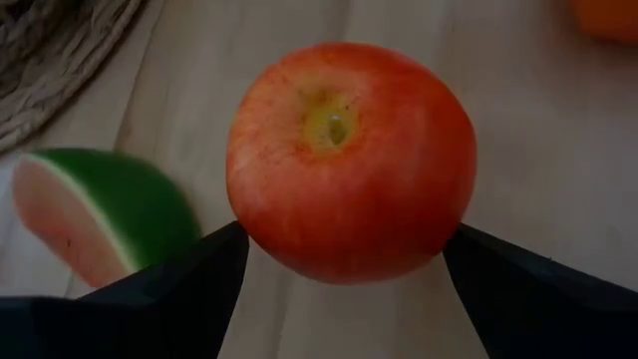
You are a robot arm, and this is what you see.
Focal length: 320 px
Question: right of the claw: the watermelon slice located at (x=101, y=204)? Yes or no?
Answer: No

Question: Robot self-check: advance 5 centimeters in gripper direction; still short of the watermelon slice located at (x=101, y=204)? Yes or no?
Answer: No

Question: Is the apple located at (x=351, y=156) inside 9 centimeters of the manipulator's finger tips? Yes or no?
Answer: Yes

